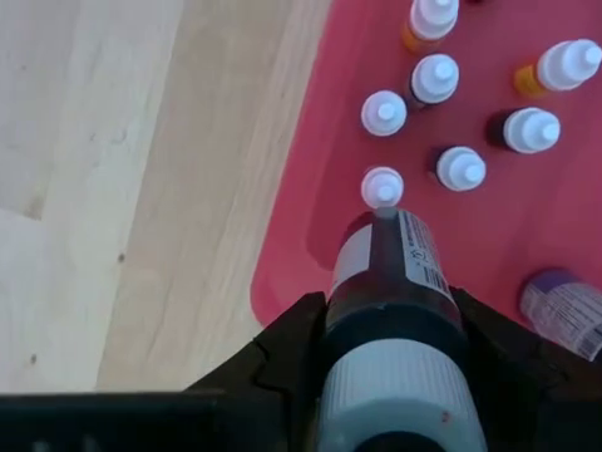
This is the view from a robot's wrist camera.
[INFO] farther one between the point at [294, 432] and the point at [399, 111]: the point at [399, 111]
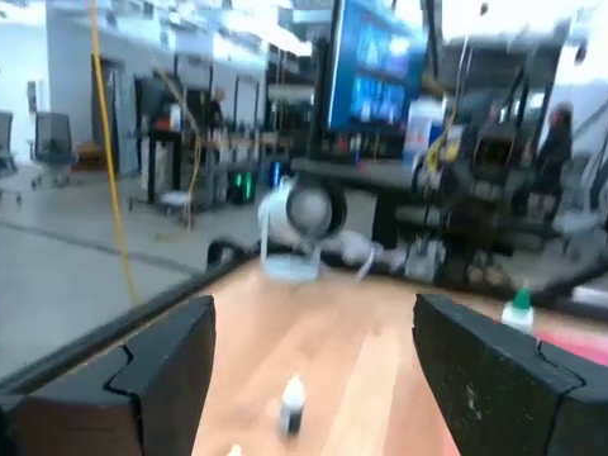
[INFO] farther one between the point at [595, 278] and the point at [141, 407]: the point at [595, 278]
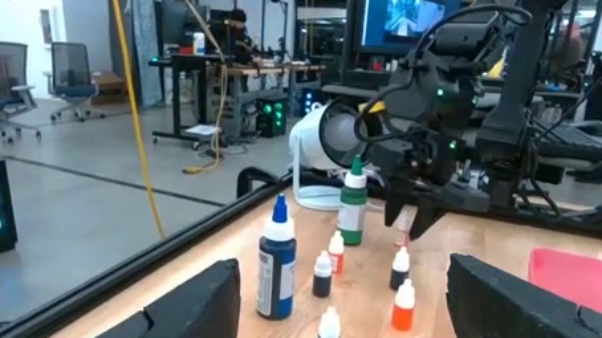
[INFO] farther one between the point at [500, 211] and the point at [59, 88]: the point at [59, 88]
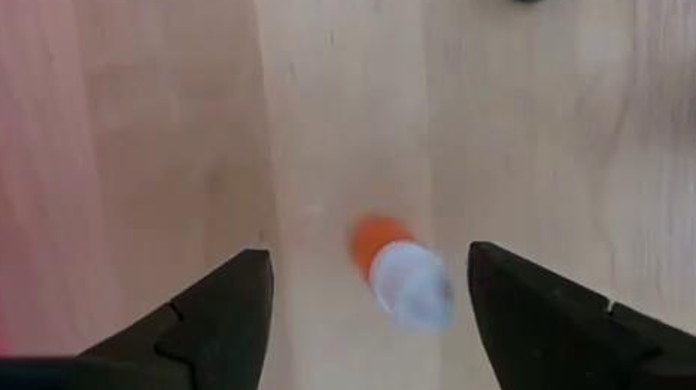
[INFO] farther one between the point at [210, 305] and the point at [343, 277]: the point at [343, 277]
